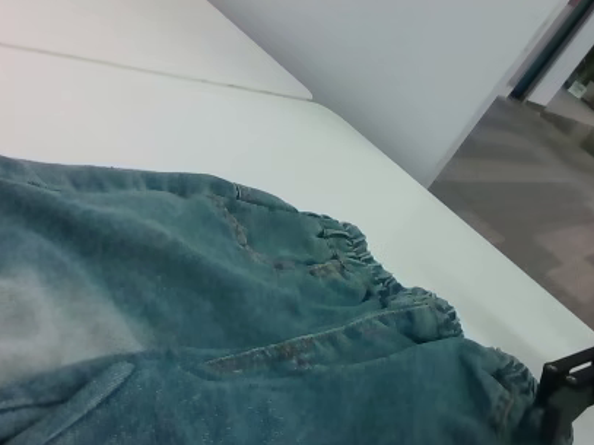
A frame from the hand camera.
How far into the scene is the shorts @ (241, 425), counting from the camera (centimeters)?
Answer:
Depth: 35.2 cm.
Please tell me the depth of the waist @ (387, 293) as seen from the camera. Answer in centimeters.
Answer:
Depth: 55.5 cm.
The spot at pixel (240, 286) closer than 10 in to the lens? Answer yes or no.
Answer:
no
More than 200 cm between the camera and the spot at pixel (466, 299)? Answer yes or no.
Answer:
no
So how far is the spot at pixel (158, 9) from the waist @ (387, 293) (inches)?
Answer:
~18.6 in
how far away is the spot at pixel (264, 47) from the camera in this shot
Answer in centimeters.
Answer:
Maybe 105.7 cm.
